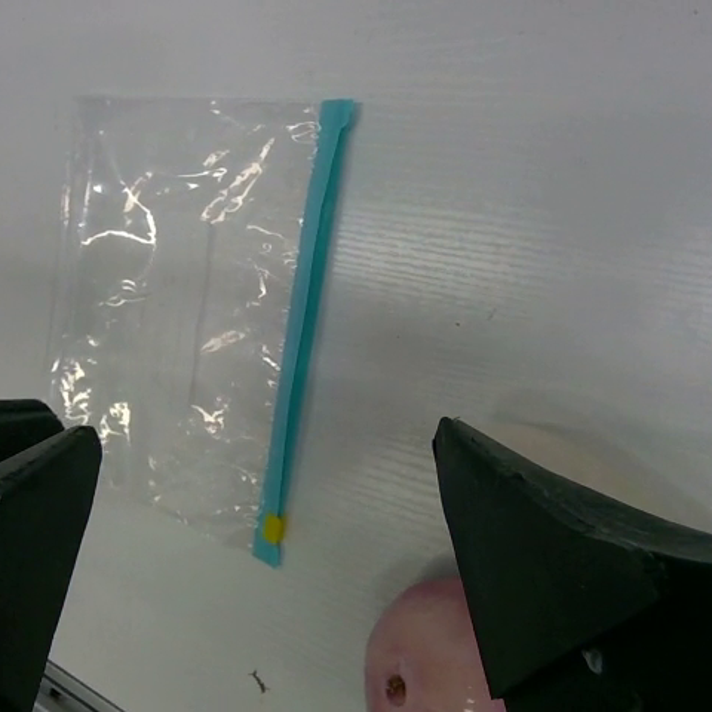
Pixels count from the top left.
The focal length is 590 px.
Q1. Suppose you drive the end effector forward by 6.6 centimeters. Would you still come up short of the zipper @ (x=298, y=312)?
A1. Yep.

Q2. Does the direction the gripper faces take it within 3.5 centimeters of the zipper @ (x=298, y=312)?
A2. Nope.

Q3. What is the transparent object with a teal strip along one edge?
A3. A clear plastic zip bag

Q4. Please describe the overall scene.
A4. A clear plastic bag with a teal closure strip and a small yellow spot on that strip lies on a pale surface. A rounded pinkish object with a brown hollow is partly visible at the bottom of the view. The dark fingers of a gripper extend in from the left and right sides, standing apart from each other.

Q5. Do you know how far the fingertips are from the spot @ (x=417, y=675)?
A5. Approximately 12.1 centimeters.

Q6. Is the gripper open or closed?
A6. The gripper is open.

